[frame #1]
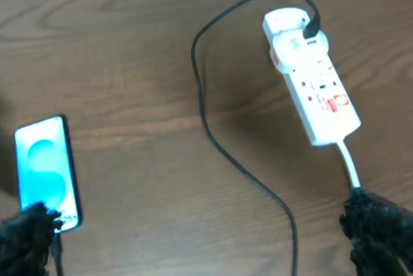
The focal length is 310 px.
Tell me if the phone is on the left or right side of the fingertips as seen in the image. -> Left.
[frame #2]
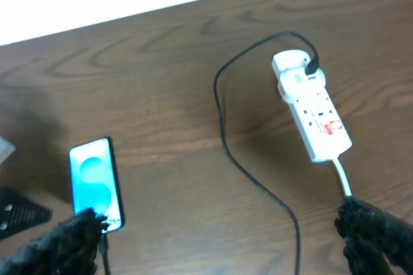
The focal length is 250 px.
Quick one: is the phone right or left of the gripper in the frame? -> Left.
